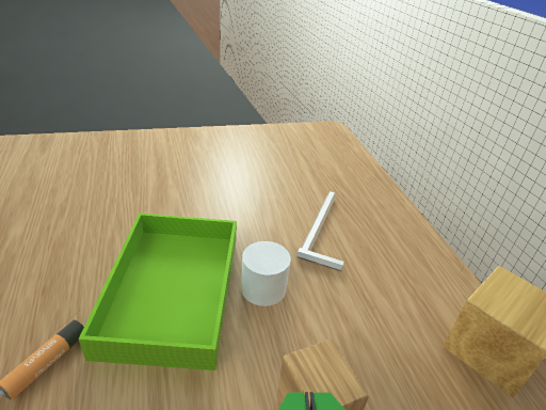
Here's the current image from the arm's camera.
Between the tray at column 164, row 295 and the block at column 321, row 375, my fingertips are closest to the block.
To line the gripper up with the spot at column 81, row 217, it should move 157 millimeters left and 53 millimeters up.
With respect to the gripper tips, the lateral displacement of the cap at column 265, row 272 is 19 millimeters left.
The fingertips would draw even with the cap at column 265, row 272 after a forward move of 90 millimeters.
The separation between the fingertips and the cube at column 501, row 330 measures 117 millimeters.
